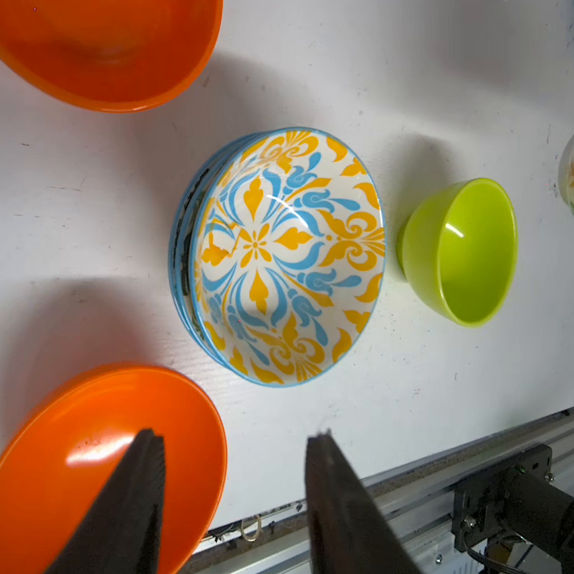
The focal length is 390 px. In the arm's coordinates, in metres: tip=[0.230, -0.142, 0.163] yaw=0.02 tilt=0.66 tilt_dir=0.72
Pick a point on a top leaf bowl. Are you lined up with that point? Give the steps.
Top leaf bowl: pixel (289, 239)
Spot straight below the gripper: (106, 308)
Error right in the image ≈ 0.103 m
Error up in the image ≈ 0.035 m
Image right, in the arm's axes = (cos(yaw), sin(yaw)) = (cos(0.02), sin(0.02)) = (1.000, 0.020)
Image up, in the arm's axes = (-sin(yaw), cos(yaw)) = (-0.020, 1.000)
Move = error right × image right + error up × image up = 0.103 × (1.000, 0.020) + 0.035 × (-0.020, 1.000) = (0.102, 0.037) m
New position = tip + move = (0.230, -0.142) + (0.102, 0.037) = (0.332, -0.105) m
Distance to move = √(0.102² + 0.037²) = 0.109 m
Lined up (within 0.02 m)? 0.109 ≥ 0.02, so no
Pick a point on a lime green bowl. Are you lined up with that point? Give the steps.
Lime green bowl: pixel (457, 236)
Spot straight below the gripper: (106, 308)
Error right in the image ≈ 0.295 m
Error up in the image ≈ 0.028 m
Image right, in the arm's axes = (cos(yaw), sin(yaw)) = (cos(0.02), sin(0.02)) = (1.000, 0.020)
Image up, in the arm's axes = (-sin(yaw), cos(yaw)) = (-0.020, 1.000)
Move = error right × image right + error up × image up = 0.295 × (1.000, 0.020) + 0.028 × (-0.020, 1.000) = (0.294, 0.034) m
New position = tip + move = (0.230, -0.142) + (0.294, 0.034) = (0.524, -0.108) m
Distance to move = √(0.294² + 0.034²) = 0.296 m
Lined up (within 0.02 m)? 0.296 ≥ 0.02, so no
